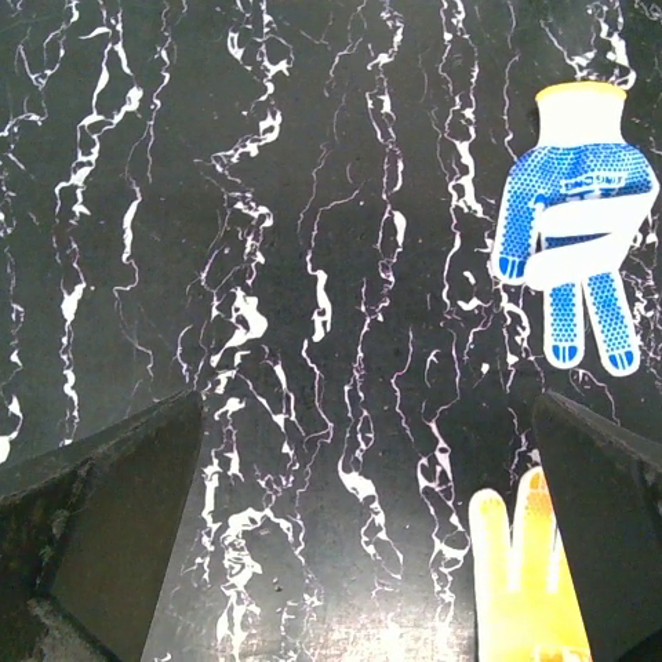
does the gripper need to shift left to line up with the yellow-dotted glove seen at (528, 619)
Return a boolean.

False

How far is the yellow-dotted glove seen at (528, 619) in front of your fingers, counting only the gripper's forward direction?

0.6 cm.

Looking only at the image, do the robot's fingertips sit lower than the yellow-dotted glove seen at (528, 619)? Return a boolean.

False.

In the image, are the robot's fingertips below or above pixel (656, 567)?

Above.

